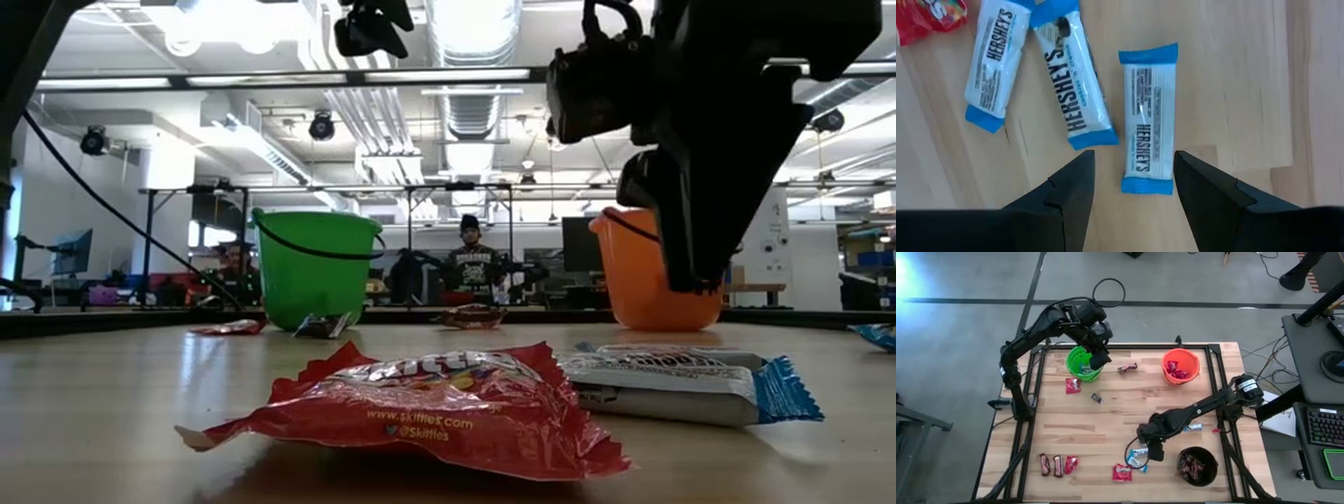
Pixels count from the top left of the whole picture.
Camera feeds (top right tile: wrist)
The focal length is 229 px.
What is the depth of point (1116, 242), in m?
0.166
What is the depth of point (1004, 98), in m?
0.147
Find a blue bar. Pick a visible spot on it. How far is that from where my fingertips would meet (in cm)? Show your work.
Where the fingertips would meet: pixel (1141, 163), depth ≈ 10.9 cm
Blue bar: pixel (1147, 118), depth ≈ 13.6 cm
Forward = object depth - fingertip depth = 13.6 - 10.9 = 2.7 cm
Right of the fingertips ≈ 0.7 cm
Down from the fingertips ≈ -2.2 cm
Straight-line distance = √(forward² + right² + down²) = √(2.7² + 0.7² + (-2.2)²) = 3.6 cm
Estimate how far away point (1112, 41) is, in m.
0.138
